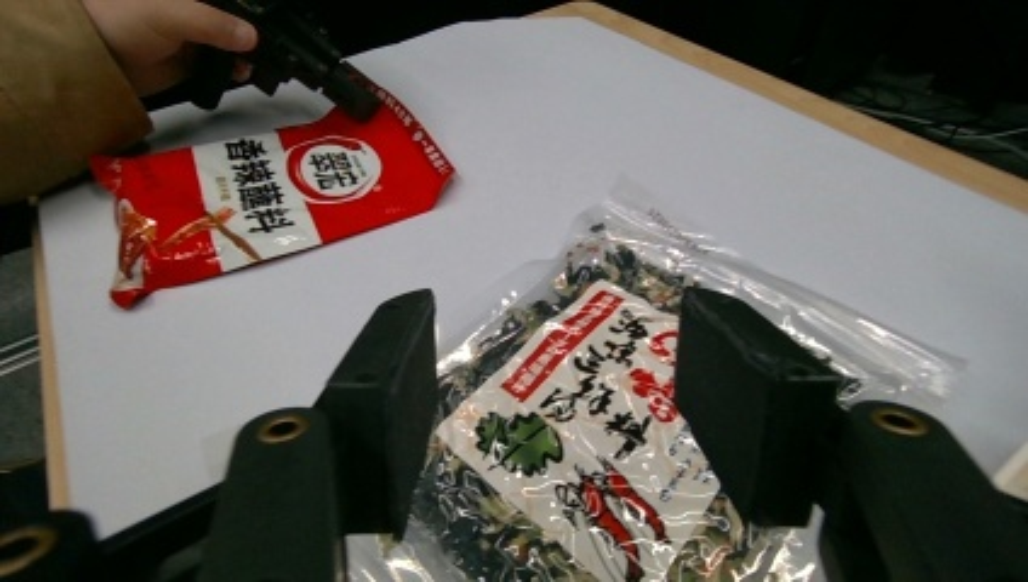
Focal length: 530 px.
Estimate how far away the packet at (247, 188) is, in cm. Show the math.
Actual size ~ 20.0 cm
Opposite edges: (119, 230), (424, 131)
Size in the image = sqrt((424 - 119)**2 + (230 - 131)**2) = 321 px
Distance from the camera = focal length * actual size / size in the image = 530 * 20.0 / 321 = 33.0 cm
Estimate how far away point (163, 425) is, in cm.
24.3
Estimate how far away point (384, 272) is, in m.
0.304
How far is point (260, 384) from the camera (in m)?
0.256
